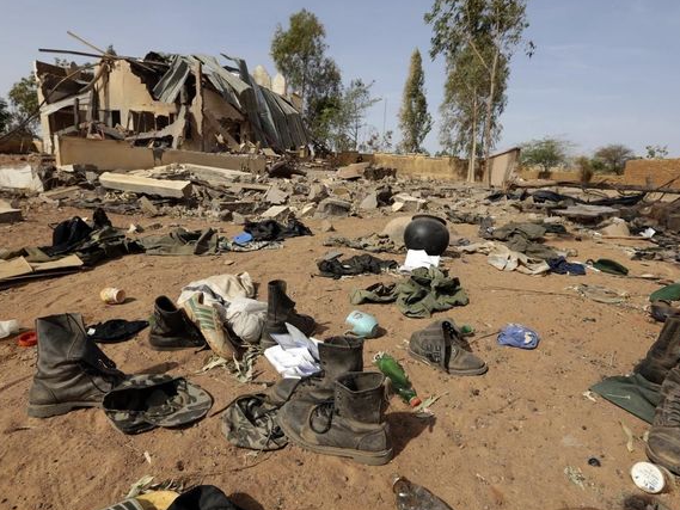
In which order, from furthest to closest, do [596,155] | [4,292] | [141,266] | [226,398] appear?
[596,155] → [141,266] → [4,292] → [226,398]

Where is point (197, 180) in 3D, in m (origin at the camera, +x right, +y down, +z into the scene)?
(-3.58, -1.87, 10.31)

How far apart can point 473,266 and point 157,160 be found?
9662mm

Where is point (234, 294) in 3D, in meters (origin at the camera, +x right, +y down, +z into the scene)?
(-1.01, 0.38, 3.92)

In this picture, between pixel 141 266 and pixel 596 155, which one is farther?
pixel 596 155

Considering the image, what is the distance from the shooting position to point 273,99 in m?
18.6

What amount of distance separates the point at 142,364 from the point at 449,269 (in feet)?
12.7

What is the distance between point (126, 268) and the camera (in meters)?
5.02

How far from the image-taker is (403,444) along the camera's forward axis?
214cm

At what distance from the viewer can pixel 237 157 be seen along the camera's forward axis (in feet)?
44.1

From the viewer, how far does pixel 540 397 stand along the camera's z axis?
2574 millimetres

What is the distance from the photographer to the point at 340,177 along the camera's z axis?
15.2 meters

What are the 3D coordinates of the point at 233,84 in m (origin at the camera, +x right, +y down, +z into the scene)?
(-4.00, -6.48, 15.41)

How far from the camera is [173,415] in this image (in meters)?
2.26

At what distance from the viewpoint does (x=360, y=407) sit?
78.3 inches

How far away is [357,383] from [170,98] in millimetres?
15147

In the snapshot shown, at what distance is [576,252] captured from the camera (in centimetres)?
672

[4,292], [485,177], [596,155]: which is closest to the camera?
[4,292]

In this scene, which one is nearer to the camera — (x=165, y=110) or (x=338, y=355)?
(x=338, y=355)

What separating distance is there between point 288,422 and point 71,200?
8.89 m

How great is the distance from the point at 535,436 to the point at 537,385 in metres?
0.57

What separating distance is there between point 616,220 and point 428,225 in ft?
20.1

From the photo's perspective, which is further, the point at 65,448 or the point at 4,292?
the point at 4,292
